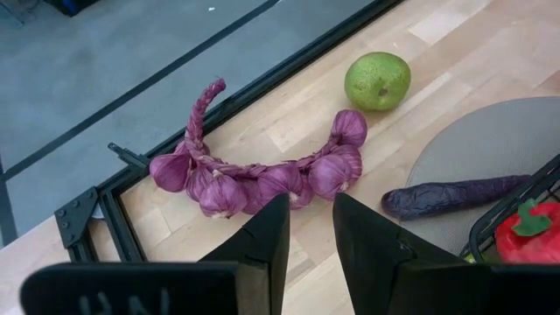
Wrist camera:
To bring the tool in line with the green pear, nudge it right.
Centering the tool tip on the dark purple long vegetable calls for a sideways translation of 17 centimeters to the right.
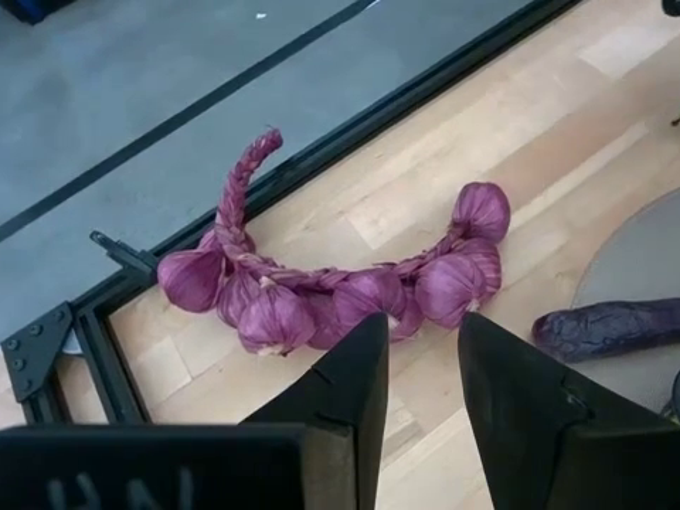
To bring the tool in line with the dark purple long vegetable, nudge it right.
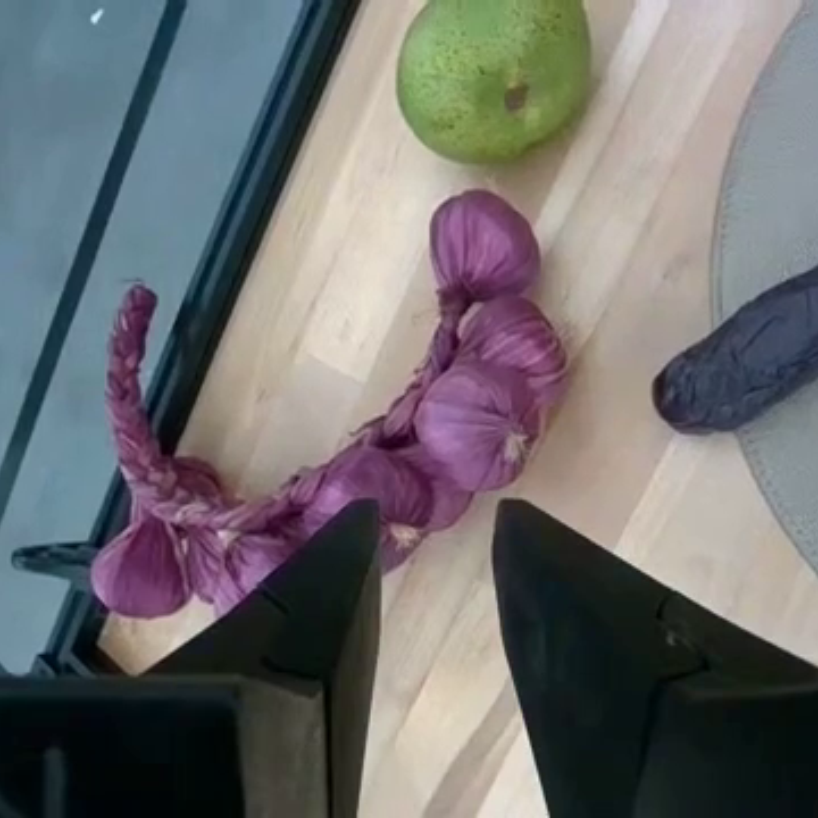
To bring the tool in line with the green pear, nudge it right.
